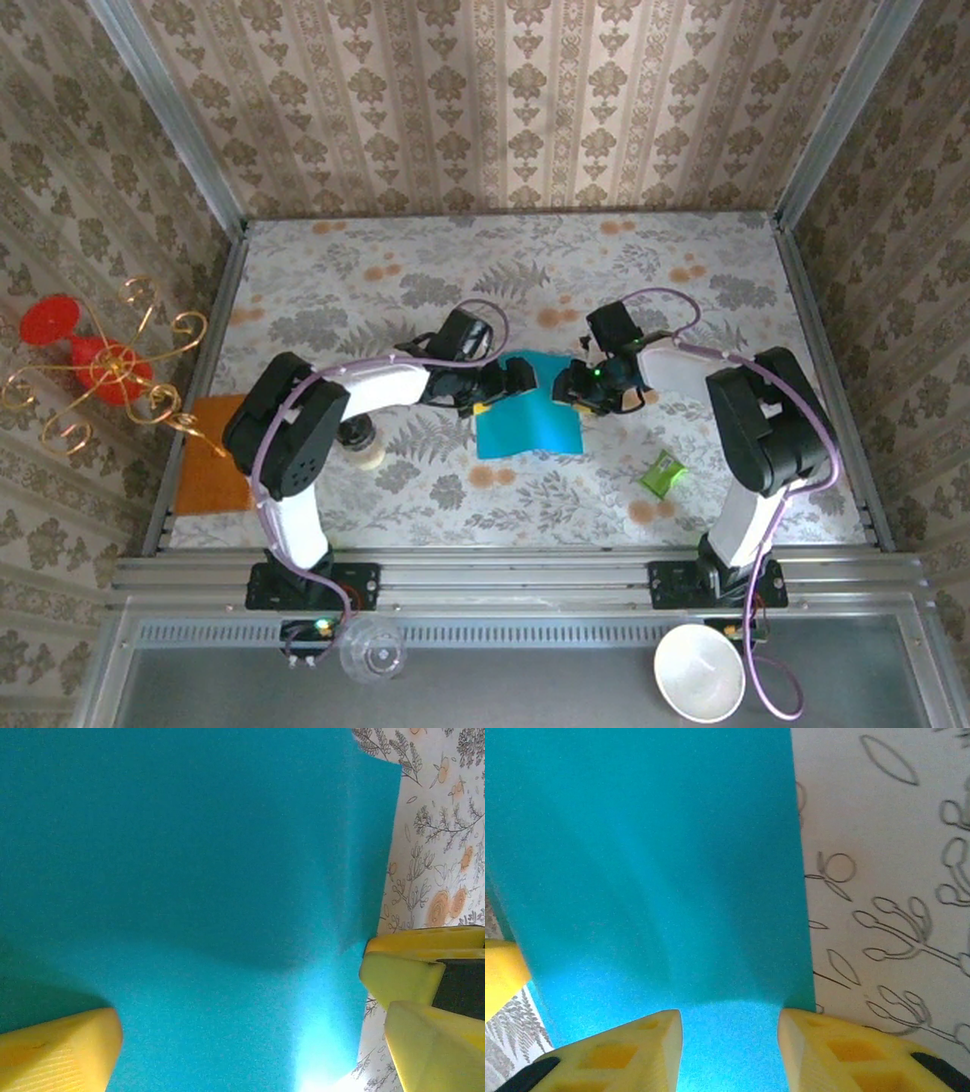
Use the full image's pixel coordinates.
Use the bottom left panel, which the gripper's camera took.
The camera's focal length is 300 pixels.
**Question:** Is the gripper going to be short of the paper at x=197, y=880 even after moving 1 cm in the direction it points?
**Answer:** Yes.

**Question:** How far should the fingers shift up or down, in the wrist frame, to be in line with the paper at x=197, y=880, in cm? Just the number. Count up as positive.
**Answer:** 3.8

**Question:** By how much, and which way, is the paper at x=197, y=880 off to the side of the gripper, in cm? Just the number. Positive means left.
**Answer:** 1.8

